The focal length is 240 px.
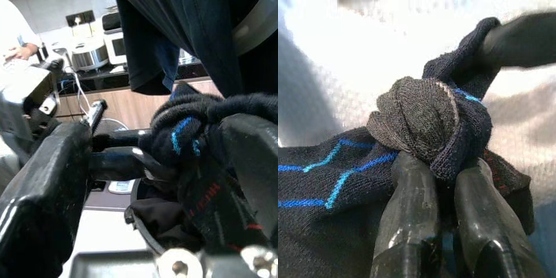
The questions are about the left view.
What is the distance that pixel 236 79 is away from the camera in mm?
246

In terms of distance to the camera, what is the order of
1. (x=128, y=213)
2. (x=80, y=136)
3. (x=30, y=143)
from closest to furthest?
(x=80, y=136)
(x=30, y=143)
(x=128, y=213)

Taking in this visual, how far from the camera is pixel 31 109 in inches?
5.89

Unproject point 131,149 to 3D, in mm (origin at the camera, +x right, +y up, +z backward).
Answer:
(-4, -5, -116)

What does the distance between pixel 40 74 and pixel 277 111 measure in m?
0.15

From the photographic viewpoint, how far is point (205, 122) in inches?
4.11

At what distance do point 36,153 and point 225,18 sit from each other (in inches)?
9.07

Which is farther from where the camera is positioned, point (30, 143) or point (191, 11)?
point (191, 11)

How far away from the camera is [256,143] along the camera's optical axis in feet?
0.23

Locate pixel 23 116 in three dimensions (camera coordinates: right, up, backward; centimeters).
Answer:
(-7.1, 1.4, -14.4)

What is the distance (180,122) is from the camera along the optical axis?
0.11 m

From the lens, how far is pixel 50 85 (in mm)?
170

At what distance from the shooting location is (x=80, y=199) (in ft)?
0.26

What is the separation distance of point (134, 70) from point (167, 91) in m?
0.09

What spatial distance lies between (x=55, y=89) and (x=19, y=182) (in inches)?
5.13

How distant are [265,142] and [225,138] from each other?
0.076 feet

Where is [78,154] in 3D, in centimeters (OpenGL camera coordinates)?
(-2.0, -0.5, -7.9)

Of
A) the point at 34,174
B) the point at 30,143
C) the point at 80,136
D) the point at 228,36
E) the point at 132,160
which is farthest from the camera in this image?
the point at 228,36

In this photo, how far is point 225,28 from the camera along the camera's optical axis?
22.8 centimetres

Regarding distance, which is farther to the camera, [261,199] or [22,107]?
[22,107]

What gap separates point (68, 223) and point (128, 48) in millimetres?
497

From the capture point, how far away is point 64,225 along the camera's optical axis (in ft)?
0.21

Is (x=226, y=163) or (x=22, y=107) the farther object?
(x=22, y=107)
